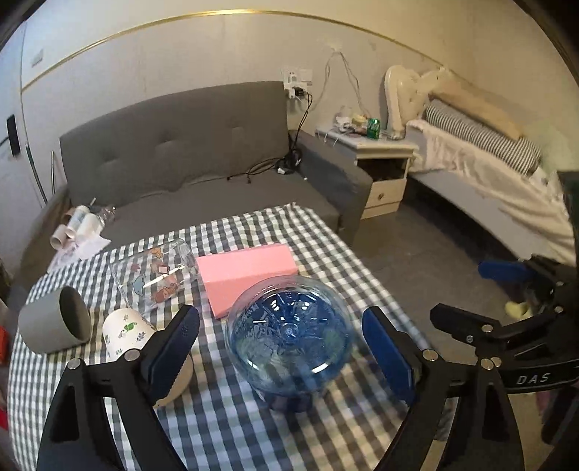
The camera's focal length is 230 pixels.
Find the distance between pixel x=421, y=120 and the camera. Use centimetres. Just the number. 120.3
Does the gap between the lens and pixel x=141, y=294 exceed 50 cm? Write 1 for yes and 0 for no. 0
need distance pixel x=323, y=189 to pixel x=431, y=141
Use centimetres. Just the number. 80.8
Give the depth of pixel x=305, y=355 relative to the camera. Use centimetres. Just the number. 9.8
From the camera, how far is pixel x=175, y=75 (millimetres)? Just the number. 778
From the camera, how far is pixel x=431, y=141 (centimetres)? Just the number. 106.6
